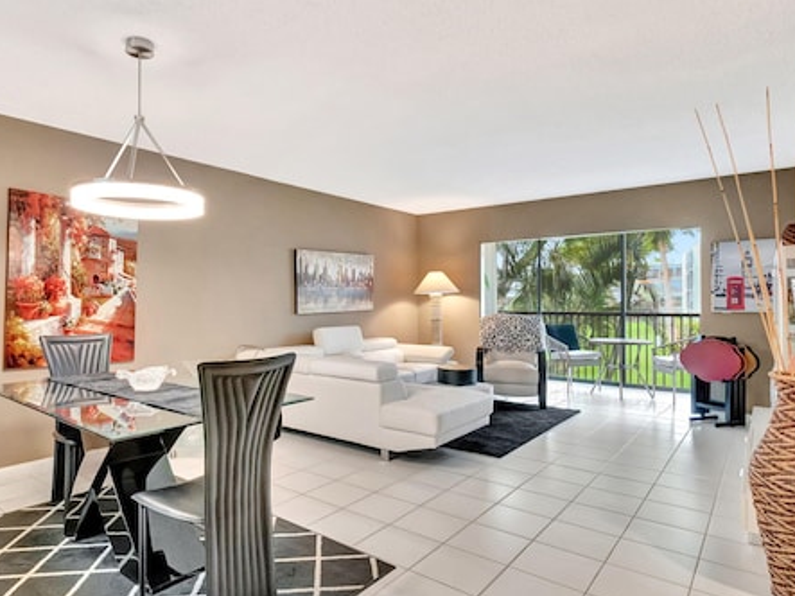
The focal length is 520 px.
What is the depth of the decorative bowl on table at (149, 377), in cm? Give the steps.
Opposite edges: (118, 378), (174, 371)
Physical size ≈ 30.2 cm
Size in the image = √((174 - 118)² + (378 - 371)²) = 56 px
Distance = focal length × physical size / size in the image = 520 × 30.2 / 56 = 280.4 cm
